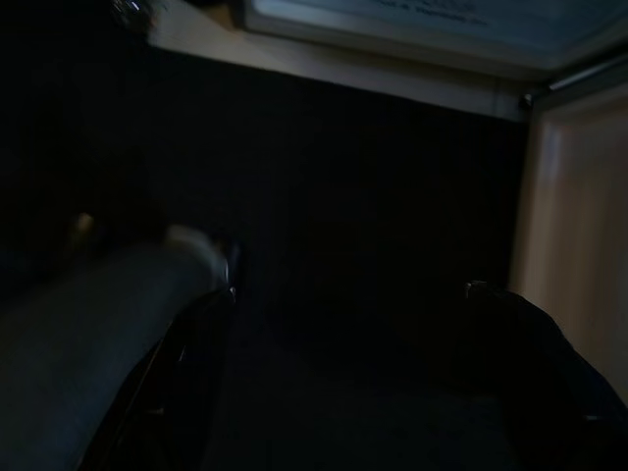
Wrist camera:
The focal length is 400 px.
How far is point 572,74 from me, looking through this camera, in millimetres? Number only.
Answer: 499
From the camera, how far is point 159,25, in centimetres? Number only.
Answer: 54.7
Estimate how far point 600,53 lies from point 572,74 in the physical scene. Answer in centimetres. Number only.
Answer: 6.3
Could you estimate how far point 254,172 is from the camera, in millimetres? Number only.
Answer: 575
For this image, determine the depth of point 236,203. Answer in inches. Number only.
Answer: 22.5
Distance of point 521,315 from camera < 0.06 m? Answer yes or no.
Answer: no
